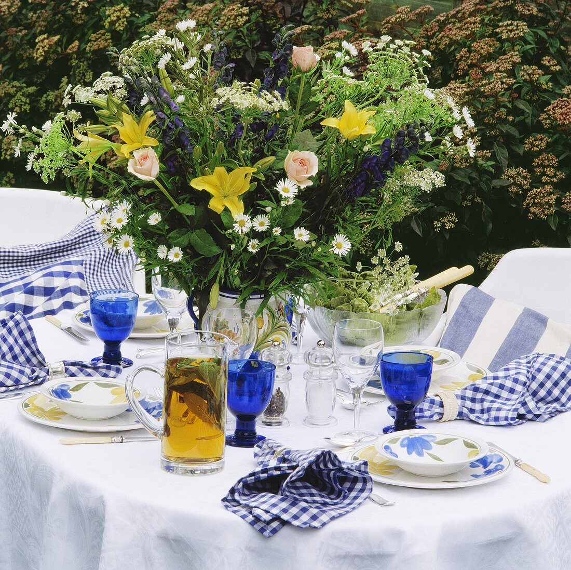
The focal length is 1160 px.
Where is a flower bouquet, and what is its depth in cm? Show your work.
Location: (249, 157)
Edges: (30, 164), (472, 150)
Apparent span = √((472 - 30)² + (164 - 150)²) = 442 px
True span ≈ 77.8 cm
Depth = focal length × true span / apparent span = 1160 × 77.8 / 442 = 204.2 cm
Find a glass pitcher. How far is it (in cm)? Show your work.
Location: (190, 402)
Edges: (185, 474), (195, 330)
Apparent span = √((195 - 185)² + (474 - 330)²) = 144 px
True span ≈ 22.2 cm
Depth = focal length × true span / apparent span = 1160 × 22.2 / 144 = 178.8 cm
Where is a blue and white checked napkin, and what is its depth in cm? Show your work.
Location: (297, 488)
Edges: (222, 500), (371, 480)
Apparent span = √((371 - 222)² + (500 - 480)²) = 150 px
True span ≈ 22.2 cm
Depth = focal length × true span / apparent span = 1160 × 22.2 / 150 = 171.7 cm
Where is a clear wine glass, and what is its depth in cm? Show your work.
Location: (356, 359)
Edges: (354, 437), (358, 318)
Apparent span = √((358 - 354)² + (437 - 318)²) = 119 px
True span ≈ 20.5 cm
Depth = focal length × true span / apparent span = 1160 × 20.5 / 119 = 199.8 cm
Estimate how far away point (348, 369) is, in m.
1.972
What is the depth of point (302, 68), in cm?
198.7
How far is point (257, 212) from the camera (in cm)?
203.7
